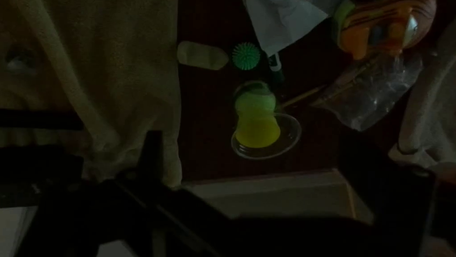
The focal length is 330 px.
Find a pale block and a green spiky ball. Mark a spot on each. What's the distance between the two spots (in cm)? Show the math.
Pale block: pixel (202, 55), depth ≈ 45.1 cm
Green spiky ball: pixel (246, 56), depth ≈ 45.0 cm
Offset across the image ≈ 6.1 cm
Depth offset = 45.1 - 45.0 = 0.1 cm
Straight-line distance = √(offset across the image² + depth offset²) = √(6.1² + 0.1²) = 6.1 cm
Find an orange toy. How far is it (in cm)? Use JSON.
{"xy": [383, 19], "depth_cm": 39.7}
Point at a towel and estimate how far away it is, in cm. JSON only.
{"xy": [117, 46], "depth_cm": 43.3}
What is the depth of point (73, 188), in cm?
10.5
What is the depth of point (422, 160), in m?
0.657
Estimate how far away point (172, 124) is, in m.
0.555
